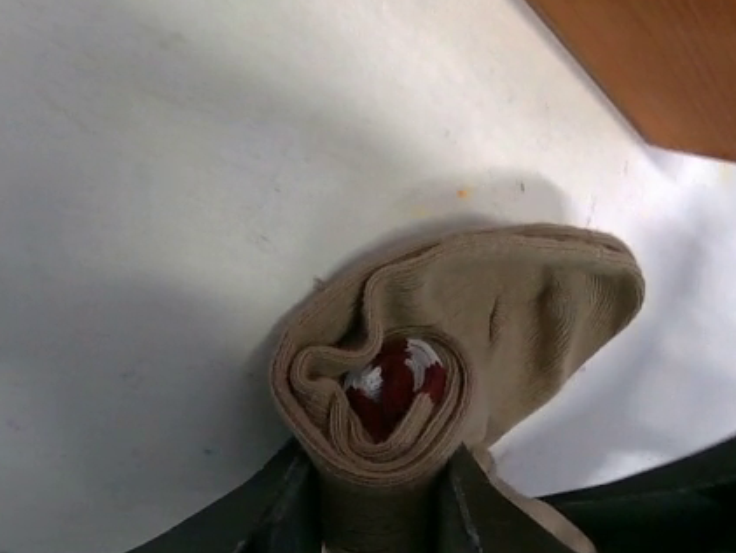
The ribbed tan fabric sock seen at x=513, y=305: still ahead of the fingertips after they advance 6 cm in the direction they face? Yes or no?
no

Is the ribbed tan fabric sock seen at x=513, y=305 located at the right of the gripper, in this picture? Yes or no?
yes

